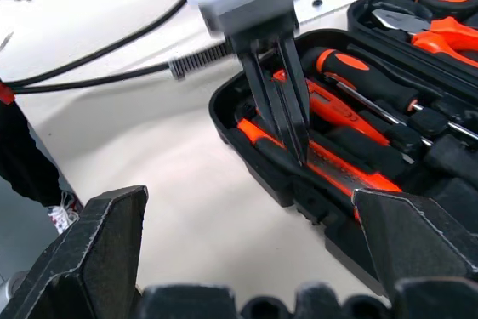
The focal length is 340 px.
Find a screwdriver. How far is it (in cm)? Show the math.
Position in the image: (326, 104)
Opposite edges: (338, 125), (350, 108)
Apparent span = sqrt((350 - 338)^2 + (125 - 108)^2) = 21 px
True span ≈ 1.4 cm
Depth = focal length * true span / apparent span = 340 * 1.4 / 21 = 22.7 cm
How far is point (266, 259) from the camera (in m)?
0.20
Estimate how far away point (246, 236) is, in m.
0.21
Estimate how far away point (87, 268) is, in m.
0.06
